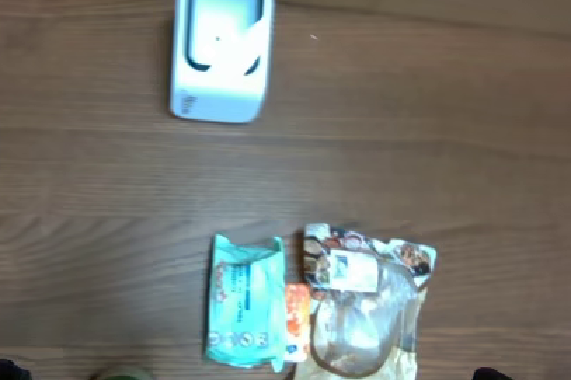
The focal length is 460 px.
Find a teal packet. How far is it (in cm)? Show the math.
Pixel: (247, 297)
Edge pixels: (245, 366), (250, 246)
Size in pixels = √((250 − 245)² + (366 − 246)²) = 120 px
Real size ≈ 11.6 cm
Distance from the camera = focal length × real size ÷ size in pixels = 460 × 11.6 ÷ 120 = 44.5 cm
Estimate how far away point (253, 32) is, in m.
0.43
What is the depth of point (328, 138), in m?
0.51
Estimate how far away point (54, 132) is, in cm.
45.5
